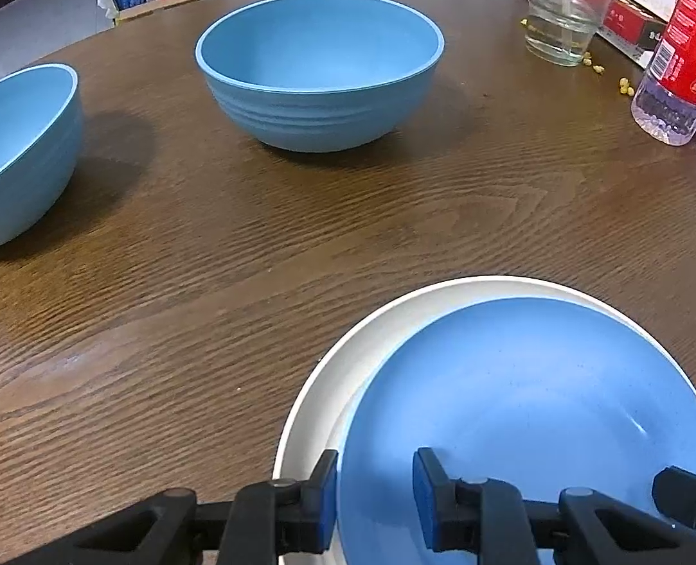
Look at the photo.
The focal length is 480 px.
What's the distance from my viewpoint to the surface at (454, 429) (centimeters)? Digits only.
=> 15.6
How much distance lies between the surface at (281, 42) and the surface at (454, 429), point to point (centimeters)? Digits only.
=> 28.8
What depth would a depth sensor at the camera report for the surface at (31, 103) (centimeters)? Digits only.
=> 27.9
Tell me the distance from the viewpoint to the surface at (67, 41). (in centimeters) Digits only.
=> 219.6
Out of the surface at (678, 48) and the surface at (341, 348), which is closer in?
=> surface at (341, 348)
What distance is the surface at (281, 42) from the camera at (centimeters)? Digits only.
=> 31.5
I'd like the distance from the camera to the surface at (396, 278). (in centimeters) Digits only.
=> 24.4
